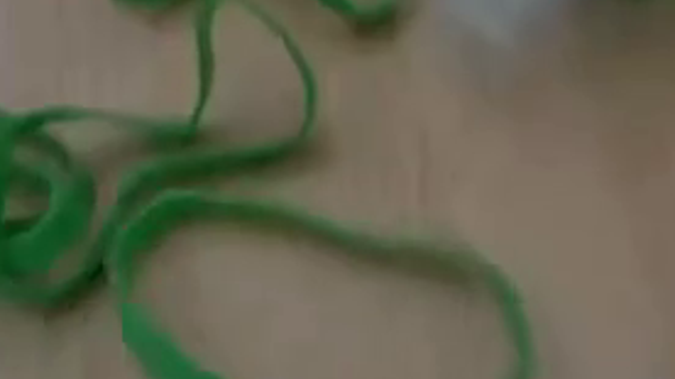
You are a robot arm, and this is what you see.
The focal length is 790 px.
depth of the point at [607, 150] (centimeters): 12.0
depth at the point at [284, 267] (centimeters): 11.8
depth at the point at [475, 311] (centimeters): 11.2
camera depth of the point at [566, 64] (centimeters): 12.8
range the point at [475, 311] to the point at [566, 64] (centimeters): 4.4
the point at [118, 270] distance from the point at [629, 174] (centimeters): 7.7
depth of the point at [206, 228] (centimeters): 12.2
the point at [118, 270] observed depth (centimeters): 11.9
